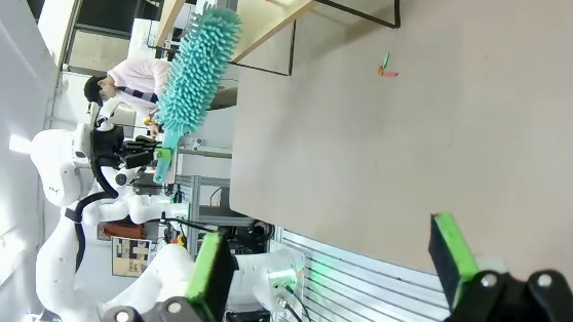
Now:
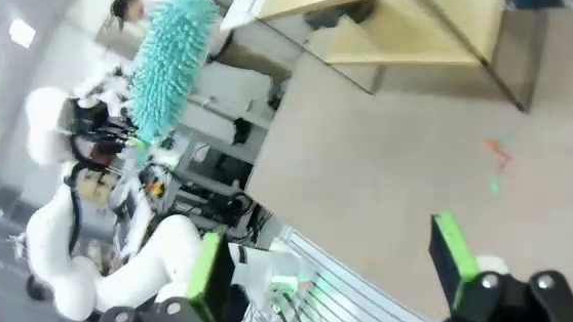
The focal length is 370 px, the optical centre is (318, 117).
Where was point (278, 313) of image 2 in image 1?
[285, 306]
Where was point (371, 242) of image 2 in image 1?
[319, 205]
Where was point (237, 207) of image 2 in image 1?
[260, 234]
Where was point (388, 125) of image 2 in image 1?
[306, 95]
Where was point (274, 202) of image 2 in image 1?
[250, 205]
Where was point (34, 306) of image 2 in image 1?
out of view
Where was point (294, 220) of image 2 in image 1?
[265, 214]
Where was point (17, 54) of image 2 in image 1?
[23, 166]
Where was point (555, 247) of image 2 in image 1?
[460, 140]
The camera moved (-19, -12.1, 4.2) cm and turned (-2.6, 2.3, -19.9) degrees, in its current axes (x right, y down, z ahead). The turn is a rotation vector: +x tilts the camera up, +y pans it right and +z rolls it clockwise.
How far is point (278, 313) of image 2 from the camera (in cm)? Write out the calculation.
Same point in image 1: (285, 306)
Lens distortion: too large to triangulate
Depth by eye: about 93.1 cm
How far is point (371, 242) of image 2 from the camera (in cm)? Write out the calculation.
Same point in image 1: (319, 205)
Lens distortion: too large to triangulate
Depth by eye: about 70.9 cm
